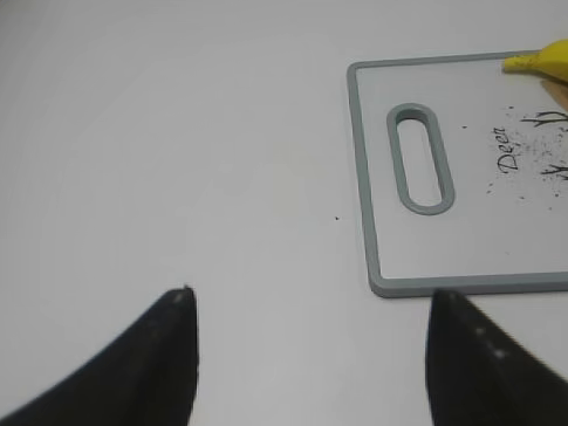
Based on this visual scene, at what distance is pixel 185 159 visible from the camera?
463mm

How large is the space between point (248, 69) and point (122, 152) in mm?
138

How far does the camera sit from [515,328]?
35.8 cm

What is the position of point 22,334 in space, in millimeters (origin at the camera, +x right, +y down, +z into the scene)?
(-169, 78, 386)

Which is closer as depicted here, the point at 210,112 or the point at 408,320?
the point at 408,320

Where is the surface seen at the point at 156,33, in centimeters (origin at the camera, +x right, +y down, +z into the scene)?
(-12.6, -17.8, 56.5)

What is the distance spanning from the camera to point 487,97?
1.525 feet

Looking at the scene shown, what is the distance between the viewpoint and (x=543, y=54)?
462 millimetres

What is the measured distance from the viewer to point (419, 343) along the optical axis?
0.357 m

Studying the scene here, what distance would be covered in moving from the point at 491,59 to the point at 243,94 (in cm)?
22.0

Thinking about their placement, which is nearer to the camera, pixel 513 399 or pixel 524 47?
pixel 513 399

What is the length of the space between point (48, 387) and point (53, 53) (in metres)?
0.337

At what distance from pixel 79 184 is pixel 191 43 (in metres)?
0.183

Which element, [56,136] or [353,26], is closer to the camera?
[56,136]

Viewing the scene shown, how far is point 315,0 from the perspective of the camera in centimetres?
57.5

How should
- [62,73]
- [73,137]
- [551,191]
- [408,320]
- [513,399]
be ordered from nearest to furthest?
[513,399] < [408,320] < [551,191] < [73,137] < [62,73]

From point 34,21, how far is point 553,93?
50.6cm

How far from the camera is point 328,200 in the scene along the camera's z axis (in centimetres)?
42.5

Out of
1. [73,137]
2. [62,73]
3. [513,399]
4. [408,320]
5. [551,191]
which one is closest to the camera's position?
[513,399]

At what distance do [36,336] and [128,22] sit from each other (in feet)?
1.099

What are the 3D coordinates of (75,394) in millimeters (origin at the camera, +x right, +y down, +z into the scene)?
(-28, 24, 81)

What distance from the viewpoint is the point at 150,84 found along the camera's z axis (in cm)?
52.0

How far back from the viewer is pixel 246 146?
465 millimetres
